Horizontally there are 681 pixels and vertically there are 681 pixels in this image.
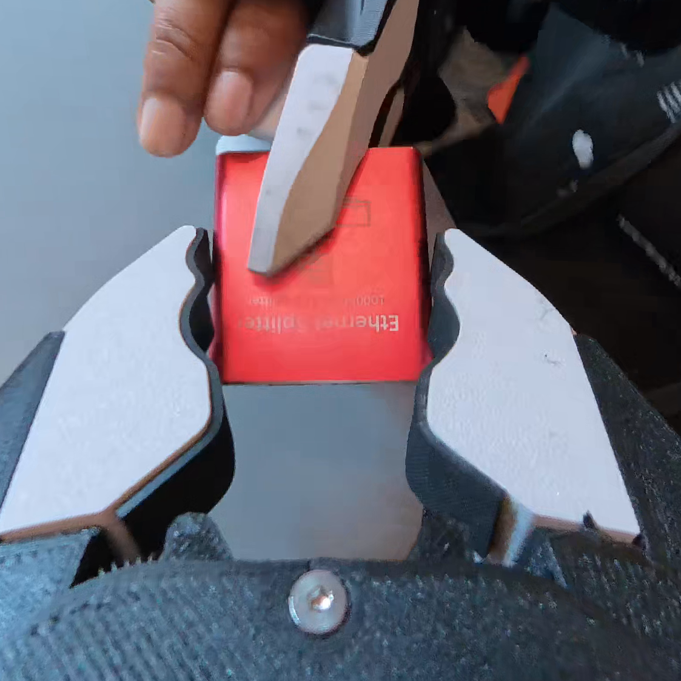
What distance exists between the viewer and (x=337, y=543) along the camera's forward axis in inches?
7.93

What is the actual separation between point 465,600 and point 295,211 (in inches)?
3.30

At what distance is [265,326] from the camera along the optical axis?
0.403 feet

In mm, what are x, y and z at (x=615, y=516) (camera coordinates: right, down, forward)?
(35, 21, 67)

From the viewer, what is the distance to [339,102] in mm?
105

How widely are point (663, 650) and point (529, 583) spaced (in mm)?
14

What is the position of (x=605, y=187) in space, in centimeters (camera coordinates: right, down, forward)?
(13.6, -8.1, 24.7)

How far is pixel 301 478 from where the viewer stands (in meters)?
0.20

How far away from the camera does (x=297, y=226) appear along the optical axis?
11.4 centimetres

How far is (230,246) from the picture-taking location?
123 mm

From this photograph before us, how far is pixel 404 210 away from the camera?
12.5cm

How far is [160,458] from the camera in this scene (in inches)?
2.77

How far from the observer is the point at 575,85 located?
26.8 centimetres

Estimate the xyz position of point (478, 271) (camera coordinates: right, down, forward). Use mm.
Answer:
(30, -16, 108)

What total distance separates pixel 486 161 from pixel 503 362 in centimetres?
27.9
